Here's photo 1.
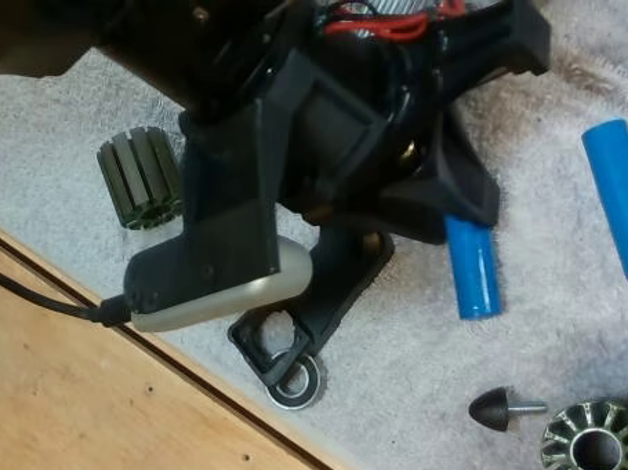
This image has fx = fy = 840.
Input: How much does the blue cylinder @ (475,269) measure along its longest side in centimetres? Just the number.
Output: 4.3
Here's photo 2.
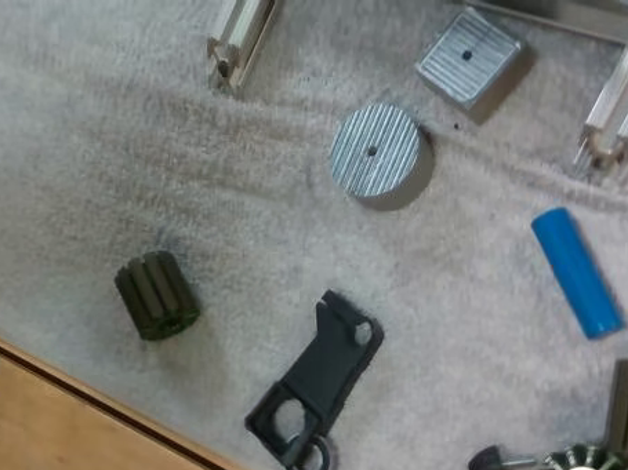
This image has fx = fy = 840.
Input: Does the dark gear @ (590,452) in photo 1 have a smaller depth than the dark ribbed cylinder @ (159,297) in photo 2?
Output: Yep.
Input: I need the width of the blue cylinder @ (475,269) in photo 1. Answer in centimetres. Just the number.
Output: 1.8
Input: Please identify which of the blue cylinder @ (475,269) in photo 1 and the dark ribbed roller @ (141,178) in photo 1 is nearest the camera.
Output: blue cylinder
